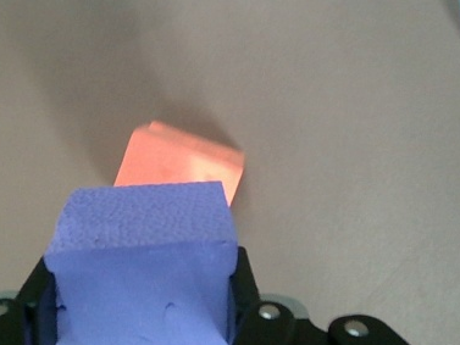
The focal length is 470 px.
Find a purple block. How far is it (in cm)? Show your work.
Location: (140, 259)
Endpoints: (57, 291), (228, 291)
Apparent size = 228 − 57 = 171 px
Actual size ≈ 4.9 cm
Distance = focal length × actual size ÷ apparent size = 470 × 4.9 ÷ 171 = 13.5 cm
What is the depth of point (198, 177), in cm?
24.6
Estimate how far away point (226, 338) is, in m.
0.14
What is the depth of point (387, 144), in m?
0.29
